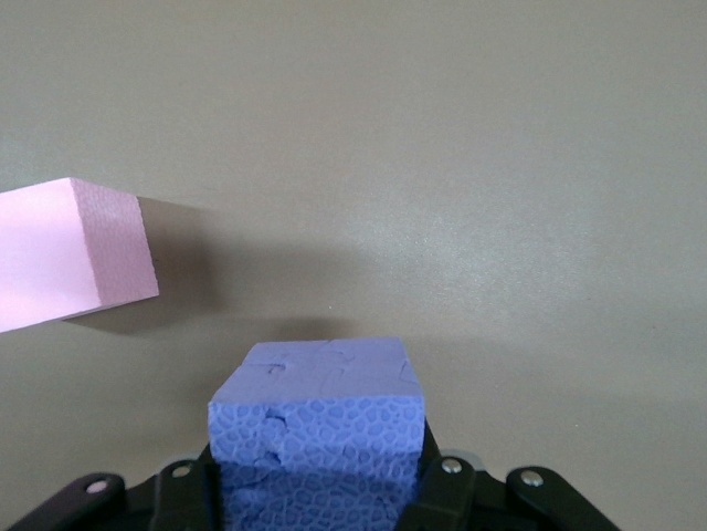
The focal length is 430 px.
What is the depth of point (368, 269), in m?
0.24
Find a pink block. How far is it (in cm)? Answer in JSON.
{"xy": [74, 251], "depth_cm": 18.5}
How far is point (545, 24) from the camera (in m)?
0.24
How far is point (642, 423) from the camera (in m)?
0.25
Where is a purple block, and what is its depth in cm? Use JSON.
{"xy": [317, 420], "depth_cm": 11.7}
